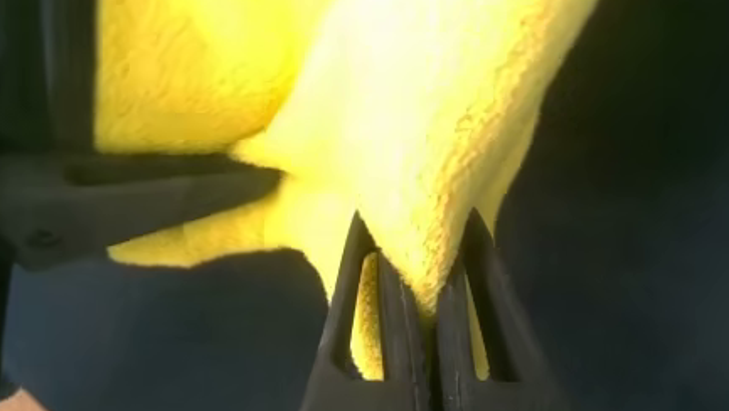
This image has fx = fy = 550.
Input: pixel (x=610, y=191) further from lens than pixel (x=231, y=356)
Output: no
